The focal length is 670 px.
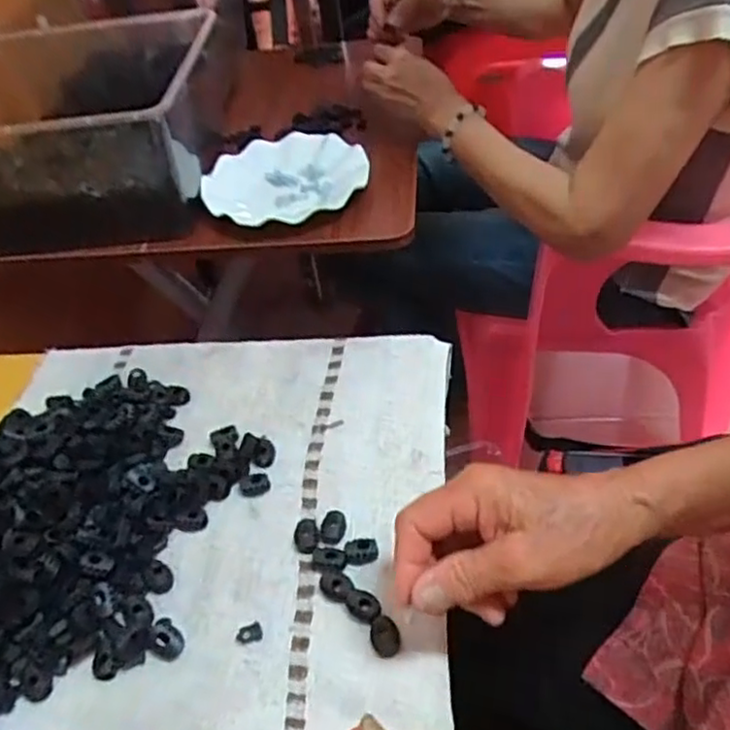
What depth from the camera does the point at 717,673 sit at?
392 mm

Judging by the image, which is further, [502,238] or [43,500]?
[502,238]

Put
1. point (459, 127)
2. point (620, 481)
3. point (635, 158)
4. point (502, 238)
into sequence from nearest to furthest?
point (620, 481) < point (635, 158) < point (459, 127) < point (502, 238)

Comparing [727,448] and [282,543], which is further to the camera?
[282,543]

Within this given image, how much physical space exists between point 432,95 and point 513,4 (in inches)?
10.00

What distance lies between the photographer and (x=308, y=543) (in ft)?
1.470

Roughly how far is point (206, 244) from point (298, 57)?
1.562 feet

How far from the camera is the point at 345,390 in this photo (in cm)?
54.7

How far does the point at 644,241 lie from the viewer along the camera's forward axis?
0.674 meters

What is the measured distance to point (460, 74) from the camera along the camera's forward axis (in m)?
1.263

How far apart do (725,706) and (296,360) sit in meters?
0.396

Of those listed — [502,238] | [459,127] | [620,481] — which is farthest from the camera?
[502,238]

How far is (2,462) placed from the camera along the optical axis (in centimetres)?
46.5

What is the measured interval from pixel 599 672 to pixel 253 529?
0.250 m

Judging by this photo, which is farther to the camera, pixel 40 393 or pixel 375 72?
pixel 375 72

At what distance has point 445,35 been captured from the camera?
111.6 centimetres

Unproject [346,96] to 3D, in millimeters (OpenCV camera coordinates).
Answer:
(-30, -421, 1046)

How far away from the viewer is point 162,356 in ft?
1.999

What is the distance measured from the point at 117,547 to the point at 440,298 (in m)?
0.582

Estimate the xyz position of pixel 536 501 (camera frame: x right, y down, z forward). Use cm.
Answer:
(8.7, 6.9, 33.7)

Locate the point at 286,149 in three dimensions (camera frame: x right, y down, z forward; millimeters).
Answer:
(-92, -254, 784)

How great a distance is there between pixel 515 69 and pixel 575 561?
3.603 ft

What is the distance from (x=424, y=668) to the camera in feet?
1.269
